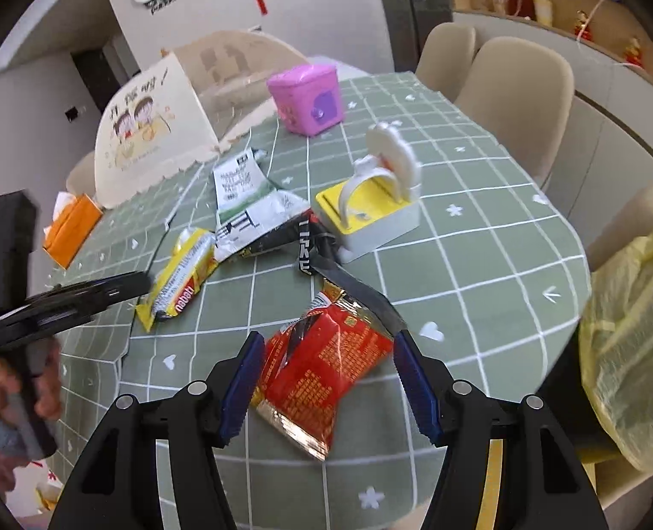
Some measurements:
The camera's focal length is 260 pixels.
Q1. For this image, determine the depth of the dark strip wrapper at 324,261. Give it in m. A rough figure will do.
A1. 0.19 m

Q2. How far away from the viewer does the folding food cover at 153,128 sit (m)? A rough figure will do.
A2. 0.37 m

Q3. Please identify which of the pink box at 311,102 and the red wrapper at 324,376 is nearest the camera.
A3. The red wrapper

Q4. So how far away from us is the surface at 267,57 in this picture (m)? A rough figure will do.
A4. 0.52 m

Q5. Depth estimate for the yellow wrapper at 183,278, please. Give it in m. A rough figure will do.
A5. 0.20 m

